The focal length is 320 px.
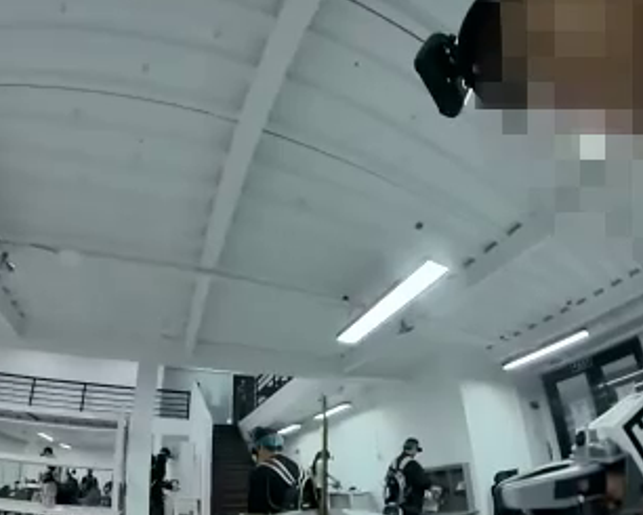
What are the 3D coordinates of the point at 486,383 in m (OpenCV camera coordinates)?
(2.366, 1.655, 3.940)

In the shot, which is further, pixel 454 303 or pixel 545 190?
pixel 454 303

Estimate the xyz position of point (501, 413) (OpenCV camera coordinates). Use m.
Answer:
(2.587, 2.039, 3.746)

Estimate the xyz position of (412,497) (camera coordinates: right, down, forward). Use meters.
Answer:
(1.095, 2.669, 2.850)

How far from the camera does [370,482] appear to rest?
13.410 feet

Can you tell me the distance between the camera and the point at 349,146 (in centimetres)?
176.2

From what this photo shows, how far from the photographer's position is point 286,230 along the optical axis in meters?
2.21

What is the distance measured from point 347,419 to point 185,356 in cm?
319.9

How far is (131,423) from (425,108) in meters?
3.43

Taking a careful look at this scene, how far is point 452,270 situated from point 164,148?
2.29m

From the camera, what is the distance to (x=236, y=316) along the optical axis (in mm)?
3044

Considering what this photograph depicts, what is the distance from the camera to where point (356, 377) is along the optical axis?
3.94 metres

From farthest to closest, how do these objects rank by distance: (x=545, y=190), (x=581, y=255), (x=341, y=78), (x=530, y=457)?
(x=530, y=457)
(x=581, y=255)
(x=545, y=190)
(x=341, y=78)

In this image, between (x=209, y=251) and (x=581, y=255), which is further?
(x=581, y=255)

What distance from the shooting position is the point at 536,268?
2753 millimetres

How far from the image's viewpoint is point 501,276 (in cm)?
283.4

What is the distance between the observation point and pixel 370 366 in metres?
4.13

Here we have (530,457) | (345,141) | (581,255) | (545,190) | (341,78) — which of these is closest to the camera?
(341,78)

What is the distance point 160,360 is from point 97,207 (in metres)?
1.90

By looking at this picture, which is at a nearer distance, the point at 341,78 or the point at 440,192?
the point at 341,78

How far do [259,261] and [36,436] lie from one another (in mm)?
7591

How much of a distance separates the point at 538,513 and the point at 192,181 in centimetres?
201.1

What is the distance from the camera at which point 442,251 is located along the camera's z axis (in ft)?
8.10
